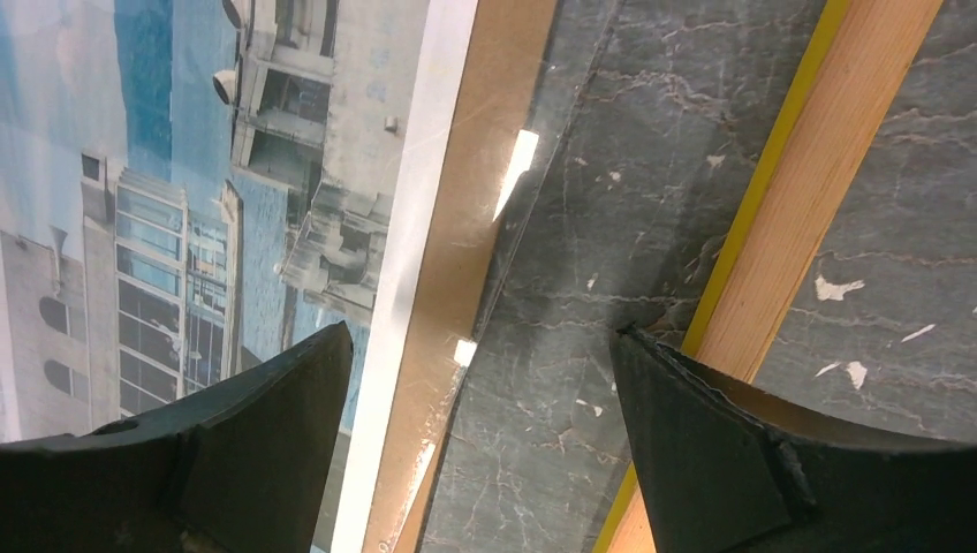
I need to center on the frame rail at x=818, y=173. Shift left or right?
Right
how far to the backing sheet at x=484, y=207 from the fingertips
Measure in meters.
0.04 meters
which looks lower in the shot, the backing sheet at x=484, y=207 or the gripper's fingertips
The gripper's fingertips
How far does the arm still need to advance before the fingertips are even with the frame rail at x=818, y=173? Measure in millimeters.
15 millimeters
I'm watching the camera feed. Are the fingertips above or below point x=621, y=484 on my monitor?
Above
